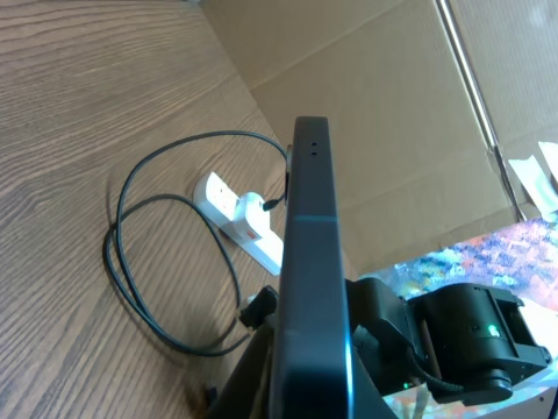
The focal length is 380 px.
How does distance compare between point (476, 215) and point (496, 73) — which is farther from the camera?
point (476, 215)

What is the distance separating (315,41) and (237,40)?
0.573 feet

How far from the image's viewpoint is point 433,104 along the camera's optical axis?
33.25 inches

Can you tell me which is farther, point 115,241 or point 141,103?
point 141,103

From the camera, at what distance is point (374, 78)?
83.9cm

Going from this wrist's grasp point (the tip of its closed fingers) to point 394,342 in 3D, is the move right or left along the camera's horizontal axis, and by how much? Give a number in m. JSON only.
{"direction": "right", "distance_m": 0.084}

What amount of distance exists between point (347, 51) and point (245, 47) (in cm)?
22.6

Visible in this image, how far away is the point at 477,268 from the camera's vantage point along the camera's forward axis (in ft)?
3.42

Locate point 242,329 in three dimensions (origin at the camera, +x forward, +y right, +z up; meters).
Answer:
(0.487, -0.047, -0.155)

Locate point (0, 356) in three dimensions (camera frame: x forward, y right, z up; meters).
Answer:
(0.247, -0.182, -0.096)

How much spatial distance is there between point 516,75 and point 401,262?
0.53m

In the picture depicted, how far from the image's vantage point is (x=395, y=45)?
80.2cm

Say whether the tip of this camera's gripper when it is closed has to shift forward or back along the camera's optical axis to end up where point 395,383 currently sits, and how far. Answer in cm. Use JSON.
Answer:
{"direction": "forward", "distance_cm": 20.1}

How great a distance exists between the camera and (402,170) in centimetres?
92.4

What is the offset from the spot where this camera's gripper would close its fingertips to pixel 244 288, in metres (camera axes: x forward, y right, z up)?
(0.437, -0.049, -0.076)

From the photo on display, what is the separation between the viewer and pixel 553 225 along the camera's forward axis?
951 mm

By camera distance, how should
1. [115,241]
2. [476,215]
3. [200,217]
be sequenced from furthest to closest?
[476,215] → [200,217] → [115,241]

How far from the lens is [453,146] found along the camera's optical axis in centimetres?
88.0

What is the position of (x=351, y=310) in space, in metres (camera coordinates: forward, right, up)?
(0.266, 0.052, -0.071)

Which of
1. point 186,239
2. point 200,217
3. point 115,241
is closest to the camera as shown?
point 115,241

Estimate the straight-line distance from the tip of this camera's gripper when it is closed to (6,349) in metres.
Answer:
0.25

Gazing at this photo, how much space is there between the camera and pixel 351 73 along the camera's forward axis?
842 millimetres

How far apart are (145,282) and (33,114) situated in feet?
0.61

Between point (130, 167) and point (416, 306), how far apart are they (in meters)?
0.33

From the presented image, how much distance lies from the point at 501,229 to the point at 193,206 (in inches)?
32.80

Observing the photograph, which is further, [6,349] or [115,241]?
[115,241]

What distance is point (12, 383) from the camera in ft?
0.81
